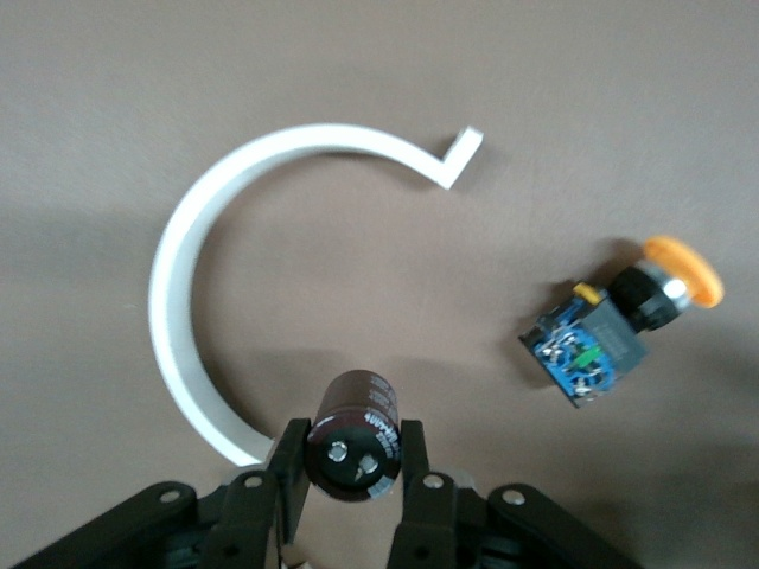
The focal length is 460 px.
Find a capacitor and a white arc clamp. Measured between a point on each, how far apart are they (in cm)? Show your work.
Capacitor: at (354, 438), depth: about 13.7 cm
White arc clamp: at (228, 433), depth: about 20.5 cm
Difference in the image plane: about 6.4 cm
Depth difference = 20.5 - 13.7 = 6.8 cm
Straight-line distance = sqrt(difference in the image plane^2 + depth difference^2) = sqrt(6.4^2 + 6.8^2) = 9.3 cm
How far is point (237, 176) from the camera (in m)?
0.19
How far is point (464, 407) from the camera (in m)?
0.23
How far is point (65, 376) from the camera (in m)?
0.22
